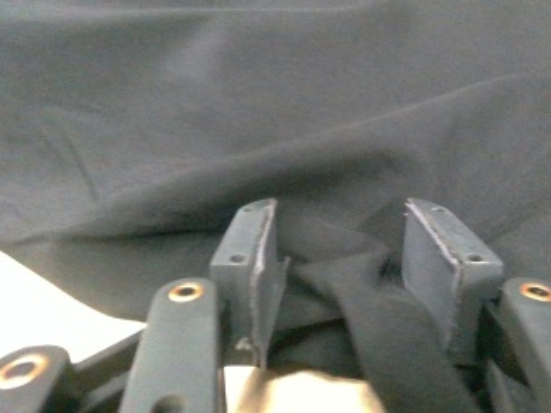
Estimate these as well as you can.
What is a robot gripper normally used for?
Grasping and holding objects

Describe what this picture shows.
A robot gripper with two dark fingers is held open over wrinkled dark grey fabric, with a bright pale surface showing at the lower left.

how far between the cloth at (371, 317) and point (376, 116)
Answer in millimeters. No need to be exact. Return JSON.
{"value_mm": 88}

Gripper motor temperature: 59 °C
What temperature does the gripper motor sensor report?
59 °C

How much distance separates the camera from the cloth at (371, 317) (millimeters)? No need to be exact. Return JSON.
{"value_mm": 84}

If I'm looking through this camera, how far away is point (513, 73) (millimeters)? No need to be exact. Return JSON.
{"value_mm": 149}

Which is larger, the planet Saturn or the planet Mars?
Saturn is much larger than Mars.

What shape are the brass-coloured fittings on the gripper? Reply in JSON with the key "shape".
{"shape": "round"}

